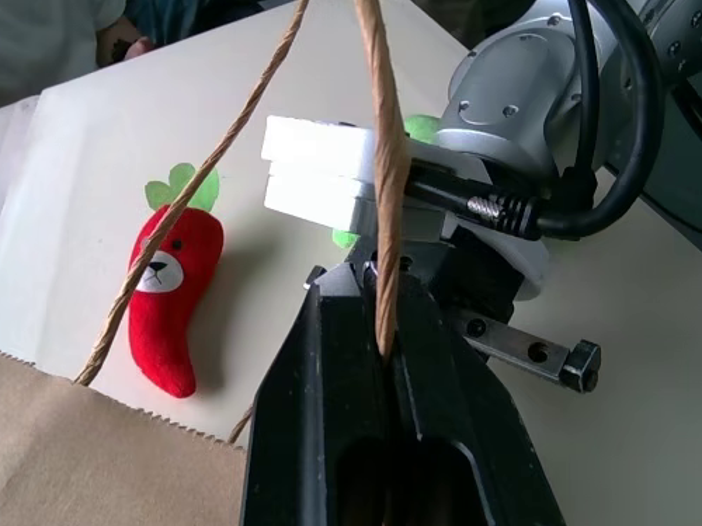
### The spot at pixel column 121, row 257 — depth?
12.7 inches.

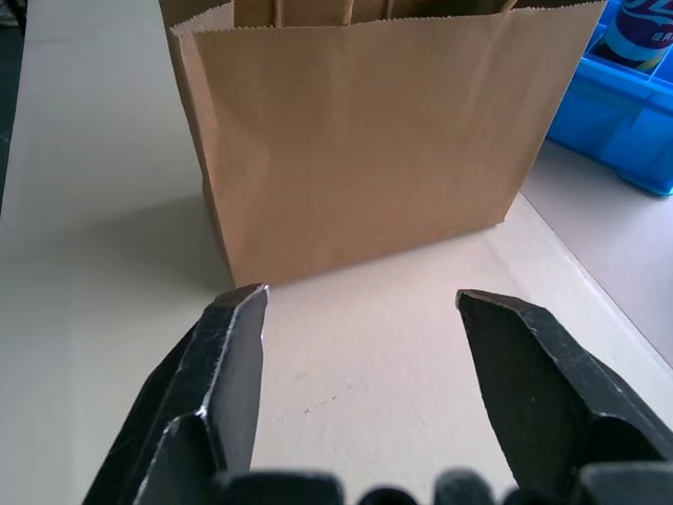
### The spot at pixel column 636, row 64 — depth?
15.1 inches.

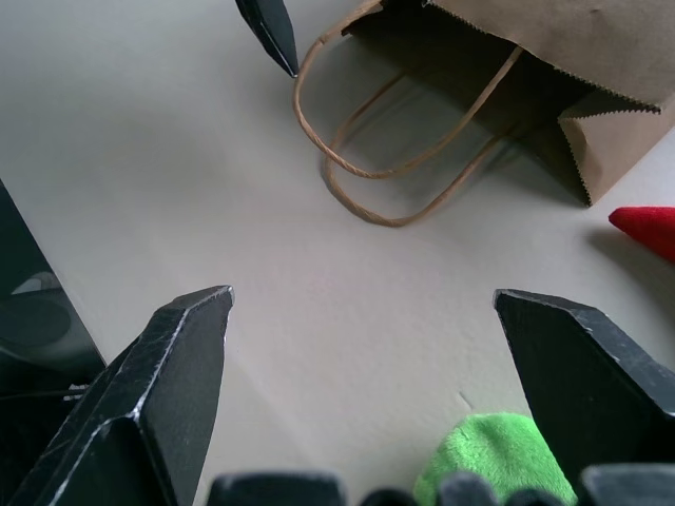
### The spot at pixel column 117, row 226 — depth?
9.1 inches.

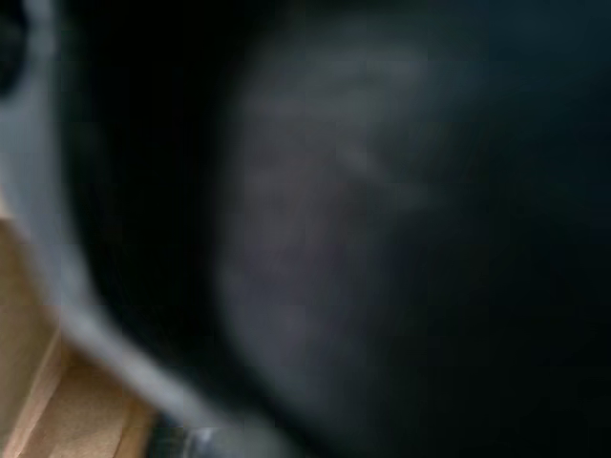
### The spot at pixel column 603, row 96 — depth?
3.3 inches.

